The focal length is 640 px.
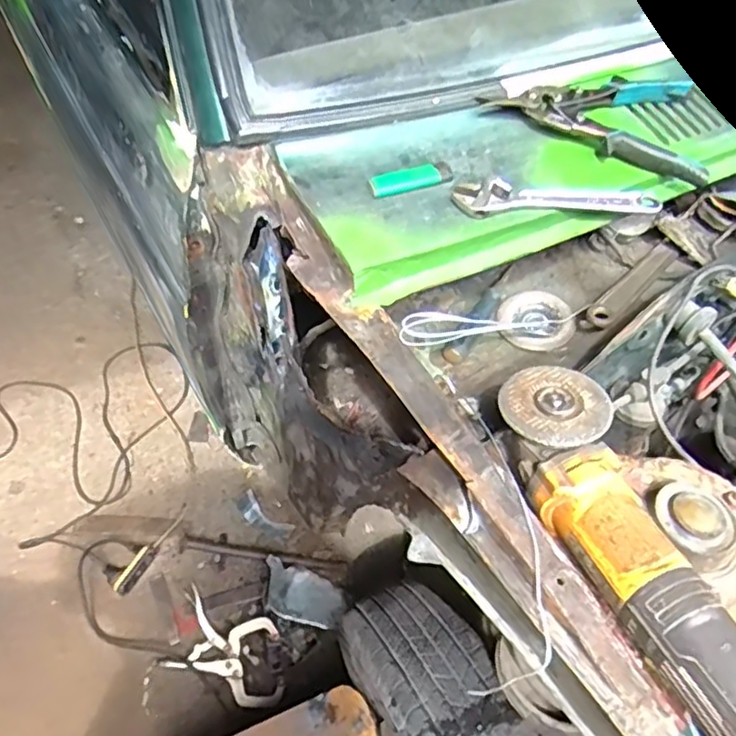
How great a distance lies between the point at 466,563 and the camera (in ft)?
1.966

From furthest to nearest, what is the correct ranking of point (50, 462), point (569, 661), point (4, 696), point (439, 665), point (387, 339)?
point (50, 462) → point (4, 696) → point (439, 665) → point (387, 339) → point (569, 661)

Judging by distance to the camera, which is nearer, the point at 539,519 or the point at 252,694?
the point at 539,519

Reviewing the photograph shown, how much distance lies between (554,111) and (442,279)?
0.713 feet

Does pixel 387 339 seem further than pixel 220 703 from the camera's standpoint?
No

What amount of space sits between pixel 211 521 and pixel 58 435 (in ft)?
1.522

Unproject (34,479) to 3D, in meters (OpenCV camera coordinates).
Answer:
(-0.797, 0.266, 1.539)

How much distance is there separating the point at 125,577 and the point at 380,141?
1.145m

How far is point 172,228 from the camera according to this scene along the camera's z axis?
70.3cm

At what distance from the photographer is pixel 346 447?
664 millimetres

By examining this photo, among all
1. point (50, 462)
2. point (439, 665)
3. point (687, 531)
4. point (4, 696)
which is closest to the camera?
point (687, 531)

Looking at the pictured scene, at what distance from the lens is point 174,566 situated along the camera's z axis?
56.03 inches

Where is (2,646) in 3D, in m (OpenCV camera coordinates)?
(-0.745, 0.567, 1.313)

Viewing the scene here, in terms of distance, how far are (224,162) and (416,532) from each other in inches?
17.00

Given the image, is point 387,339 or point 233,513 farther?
point 233,513

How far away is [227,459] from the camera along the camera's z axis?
1608 mm

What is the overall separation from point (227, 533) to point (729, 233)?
1.177 meters

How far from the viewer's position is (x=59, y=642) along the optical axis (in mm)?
1320

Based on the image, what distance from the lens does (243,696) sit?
4.178ft

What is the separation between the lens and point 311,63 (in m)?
0.658

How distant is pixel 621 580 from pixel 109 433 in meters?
1.448

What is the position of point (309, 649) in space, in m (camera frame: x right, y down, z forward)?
(-0.119, 0.572, 1.310)

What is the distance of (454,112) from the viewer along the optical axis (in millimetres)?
662
